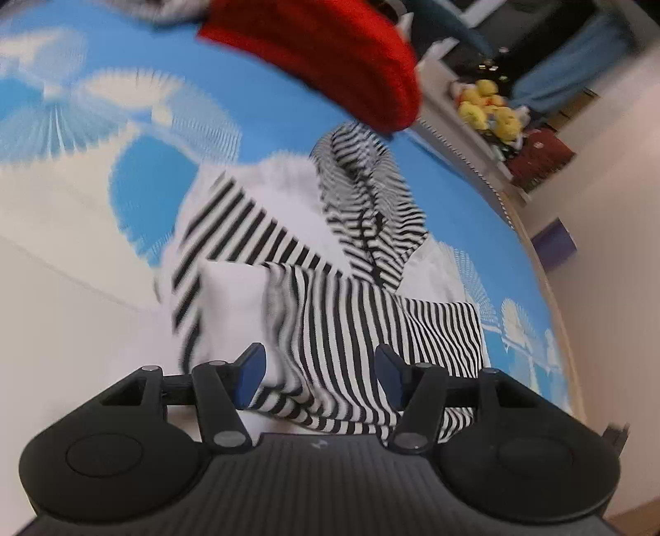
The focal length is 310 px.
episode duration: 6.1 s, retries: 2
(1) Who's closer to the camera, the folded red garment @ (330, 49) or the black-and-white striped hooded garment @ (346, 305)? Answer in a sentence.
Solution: Pretty sure it's the black-and-white striped hooded garment.
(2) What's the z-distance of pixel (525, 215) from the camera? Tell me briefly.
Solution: Close to 135 cm.
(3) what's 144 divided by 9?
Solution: 16
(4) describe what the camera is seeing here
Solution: A black gripper with blue-padded fingers is over a striped black-and-white garment on a blue and cream patterned surface, with a red cloth item behind it and some yellow toy-like things in the background.
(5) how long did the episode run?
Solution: 6.1 s
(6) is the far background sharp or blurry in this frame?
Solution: a bit blurry
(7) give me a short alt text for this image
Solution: Robot gripper above a striped garment laid on a patterned blue cover.
